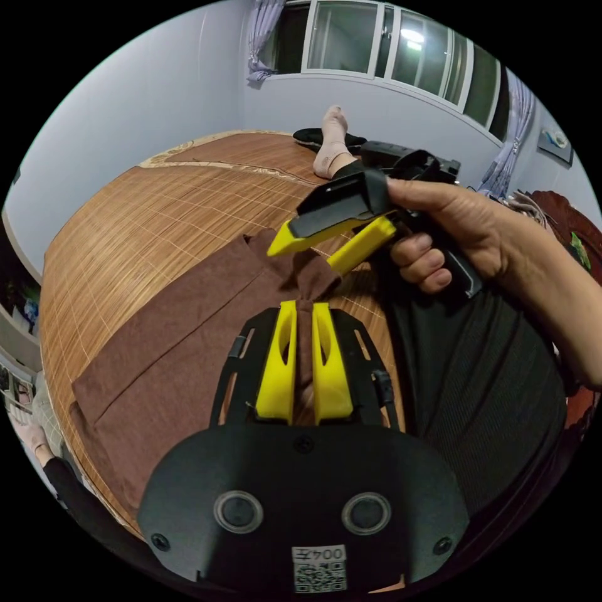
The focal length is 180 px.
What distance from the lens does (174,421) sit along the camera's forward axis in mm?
138

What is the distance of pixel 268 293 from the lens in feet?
0.748

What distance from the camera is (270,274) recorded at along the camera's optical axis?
9.52 inches

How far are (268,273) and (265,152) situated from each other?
0.709 m

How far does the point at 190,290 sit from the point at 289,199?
0.308 m

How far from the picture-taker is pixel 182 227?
309 millimetres

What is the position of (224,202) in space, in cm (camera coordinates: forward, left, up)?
(35.8, 18.8, 25.1)

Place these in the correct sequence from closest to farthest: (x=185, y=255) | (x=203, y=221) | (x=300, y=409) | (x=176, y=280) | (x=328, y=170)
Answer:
(x=300, y=409) → (x=176, y=280) → (x=185, y=255) → (x=203, y=221) → (x=328, y=170)

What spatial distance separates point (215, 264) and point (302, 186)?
34.2 cm

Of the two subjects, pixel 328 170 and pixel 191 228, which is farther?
pixel 328 170

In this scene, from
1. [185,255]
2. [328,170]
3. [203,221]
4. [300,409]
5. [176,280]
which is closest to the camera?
[300,409]

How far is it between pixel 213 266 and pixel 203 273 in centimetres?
1.7

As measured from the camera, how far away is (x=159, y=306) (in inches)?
7.72

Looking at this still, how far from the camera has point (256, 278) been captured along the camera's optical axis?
0.236 metres

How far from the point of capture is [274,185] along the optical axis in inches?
16.06

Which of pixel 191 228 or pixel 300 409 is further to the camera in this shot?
pixel 191 228

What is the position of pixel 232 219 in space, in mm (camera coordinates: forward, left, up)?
(327, 148, 183)

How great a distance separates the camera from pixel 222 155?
1.829ft

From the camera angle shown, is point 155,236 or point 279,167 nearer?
point 155,236

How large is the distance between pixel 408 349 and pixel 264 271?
0.224 metres

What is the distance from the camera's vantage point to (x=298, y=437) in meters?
0.048

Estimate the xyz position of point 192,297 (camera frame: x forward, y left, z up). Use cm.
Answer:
(21.1, 14.8, 1.3)
